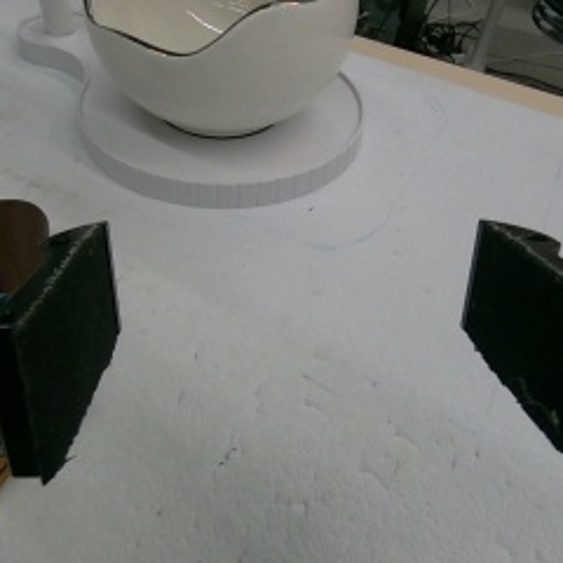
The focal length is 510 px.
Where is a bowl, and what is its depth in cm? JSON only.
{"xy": [221, 64], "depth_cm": 21.4}
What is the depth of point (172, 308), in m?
0.211
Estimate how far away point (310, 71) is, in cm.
23.2
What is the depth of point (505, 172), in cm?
28.6
